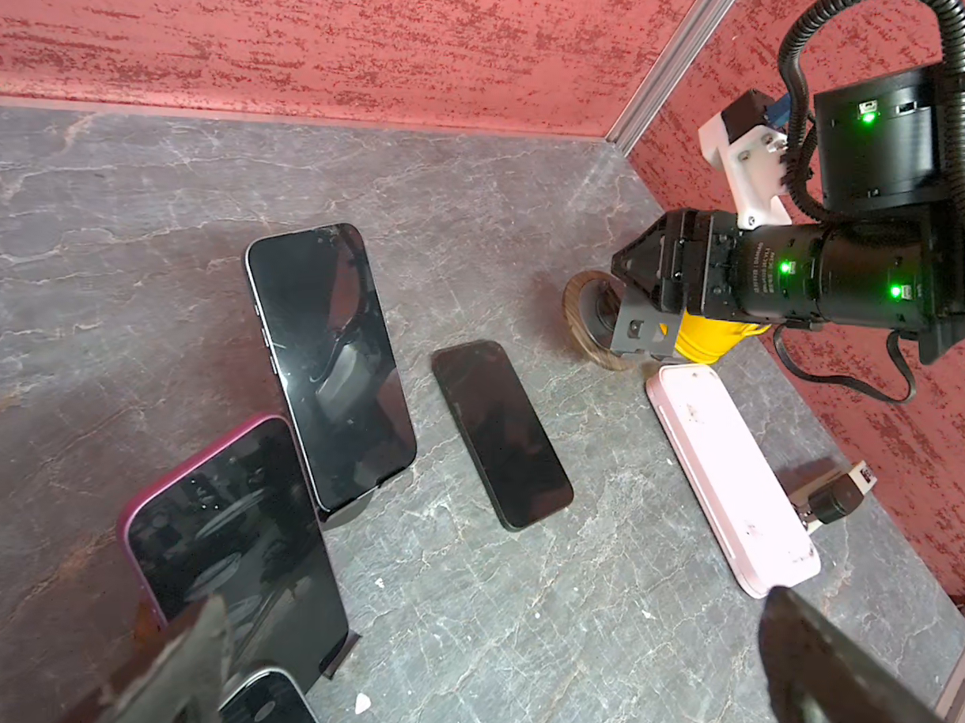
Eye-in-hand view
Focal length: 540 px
Prompt: Rotate the picture 90 degrees anticlockwise: which edge, bottom or top, is the pink case at (751, 514) now closer to?
Response: top

Prompt: From the camera's view, a person staring at the pink-rimmed phone at (218, 531) hears 'look at the dark phone at (497, 423)'. Which way do they turn, left or right?
Response: right

Prompt: If the dark phone at (497, 423) were perfectly sharp in this shot, would any blur on the pink-rimmed phone at (218, 531) come from it being behind the focus or in front of the focus?
Response: in front of the focus

Prompt: Does a push to the left in the image carry the dark phone at (497, 423) toward or away from the pink-rimmed phone at (218, 531)?
Response: toward

Prompt: In the OpenGL convention, where the camera looks down the negative z axis, which object has the more negative z value, the dark phone at (497, 423) or the pink-rimmed phone at (218, 531)?
Response: the dark phone

